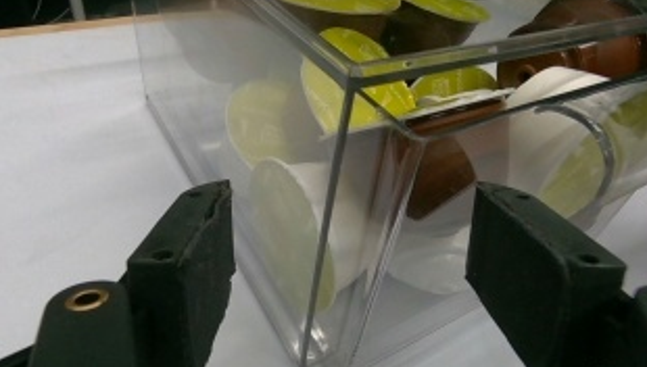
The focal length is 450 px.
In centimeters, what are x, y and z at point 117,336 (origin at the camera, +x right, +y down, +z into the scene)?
(-2.9, 2.1, 6.2)

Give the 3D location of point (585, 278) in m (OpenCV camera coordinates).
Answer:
(0.042, 0.015, 0.075)

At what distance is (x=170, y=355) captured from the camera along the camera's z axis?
0.076 meters

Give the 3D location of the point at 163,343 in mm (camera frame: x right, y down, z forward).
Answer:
(-27, 27, 76)

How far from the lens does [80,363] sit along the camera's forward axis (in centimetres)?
5.6

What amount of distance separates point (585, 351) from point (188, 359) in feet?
0.223

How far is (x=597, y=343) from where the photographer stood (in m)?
0.077

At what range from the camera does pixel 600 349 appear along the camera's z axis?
76 mm

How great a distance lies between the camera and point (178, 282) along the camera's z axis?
74 millimetres

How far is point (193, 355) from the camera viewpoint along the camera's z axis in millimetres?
78

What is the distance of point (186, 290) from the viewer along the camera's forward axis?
0.246ft

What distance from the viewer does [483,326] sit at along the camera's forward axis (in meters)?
0.289

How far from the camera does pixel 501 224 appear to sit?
0.096m
